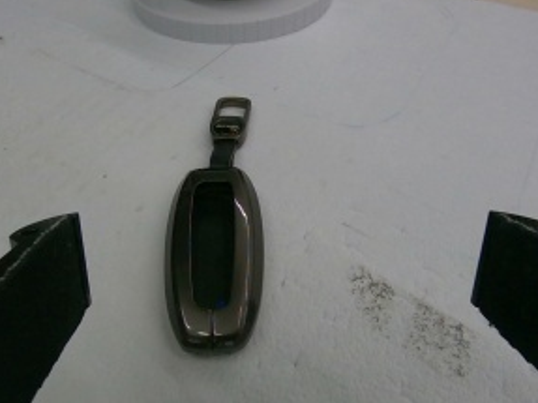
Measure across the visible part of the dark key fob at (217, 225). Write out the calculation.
Real span ≈ 4.0 cm
Edge pixels: (169, 225), (261, 225)
Apparent span = 261 − 169 = 92 px
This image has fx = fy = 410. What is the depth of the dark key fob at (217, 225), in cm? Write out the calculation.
Distance from the camera = focal length × real span ÷ apparent span = 410 × 4.0 ÷ 92 = 17.8 cm
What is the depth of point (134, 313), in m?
0.166
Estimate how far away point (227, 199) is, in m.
0.184
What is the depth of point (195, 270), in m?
0.165
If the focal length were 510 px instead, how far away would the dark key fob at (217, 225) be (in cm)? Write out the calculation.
Distance from the camera = focal length × real span ÷ apparent span = 510 × 4.0 ÷ 92 = 22.2 cm
